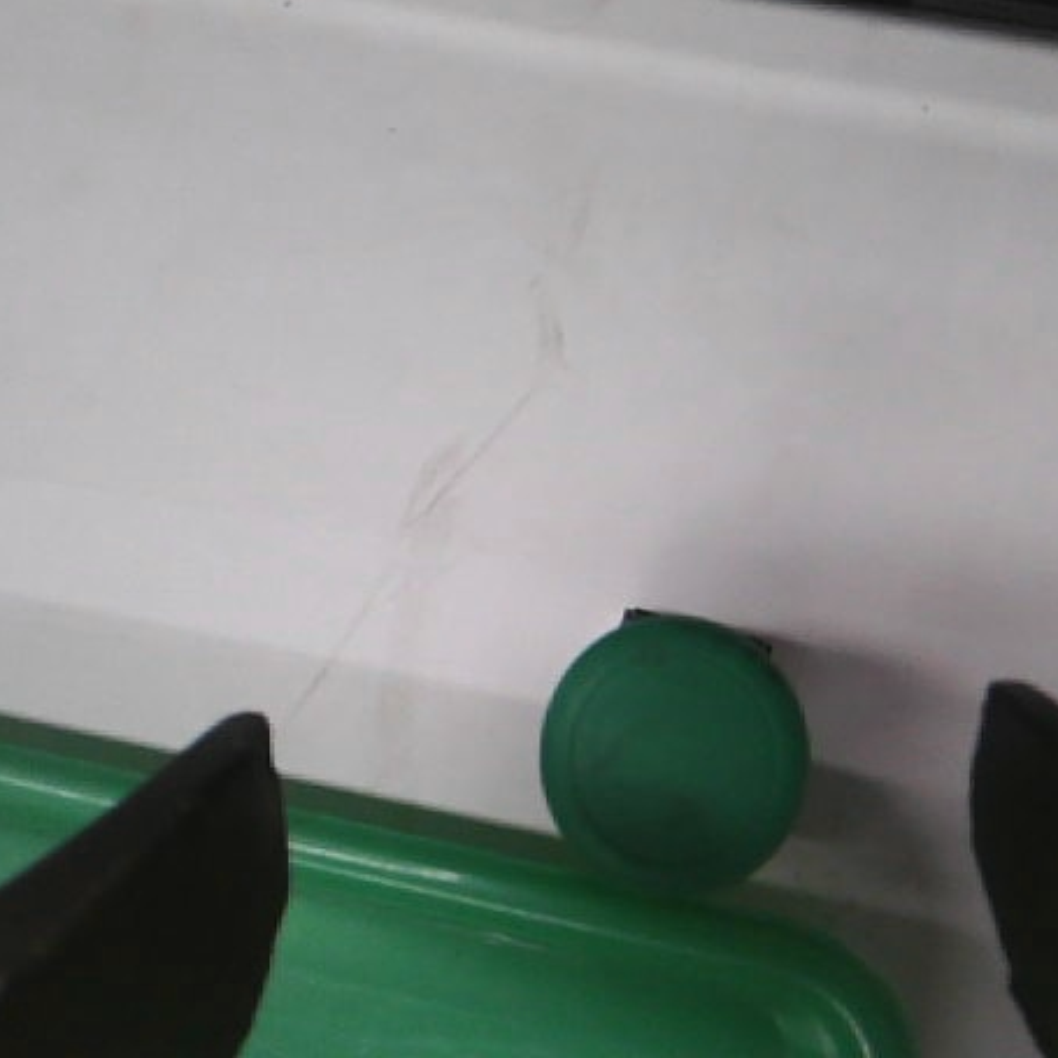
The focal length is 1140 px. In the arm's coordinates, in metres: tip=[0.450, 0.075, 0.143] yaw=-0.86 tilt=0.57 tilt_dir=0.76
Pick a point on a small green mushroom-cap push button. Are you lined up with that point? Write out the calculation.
Small green mushroom-cap push button: pixel (673, 738)
Going straight down, the gripper lands at: (654, 766)
Gap right in the picture ≈ 0.002 m
Gap up in the picture ≈ 0.004 m
Picture right, in the arm's axes = (cos(yaw), sin(yaw)) = (cos(-0.86), sin(-0.86)) = (0.652, -0.758)
Picture up, in the arm's axes = (-sin(yaw), cos(yaw)) = (0.758, 0.652)
Move = gap right · picture right + gap up · picture up = 0.002 · (0.652, -0.758) + 0.004 · (0.758, 0.652) = (0.004, 0.001) m
Target = tip + move = (0.450, 0.075) + (0.004, 0.001) = (0.454, 0.076) m
Distance to move = √(0.004² + 0.001²) = 0.004 m
Lined up (within 0.02 m)? 0.004 < 0.02, so yes
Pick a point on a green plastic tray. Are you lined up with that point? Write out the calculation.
Green plastic tray: pixel (433, 947)
Going straight down, the gripper lands at: (654, 766)
Gap right in the picture ≈ -0.047 m
Gap up in the picture ≈ -0.038 m
Picture right, in the arm's axes = (cos(yaw), sin(yaw)) = (cos(-0.86), sin(-0.86)) = (0.652, -0.758)
Picture up, in the arm's axes = (-sin(yaw), cos(yaw)) = (0.758, 0.652)
Move = gap right · picture right + gap up · picture up = -0.047 · (0.652, -0.758) + (-0.038) · (0.758, 0.652) = (-0.059, 0.011) m
Target = tip + move = (0.450, 0.075) + (-0.059, 0.011) = (0.391, 0.086) m
Distance to move = √((-0.059)² + 0.011²) = 0.060 m
Lined up (within 0.02 m)? 0.060 ≥ 0.02, so no
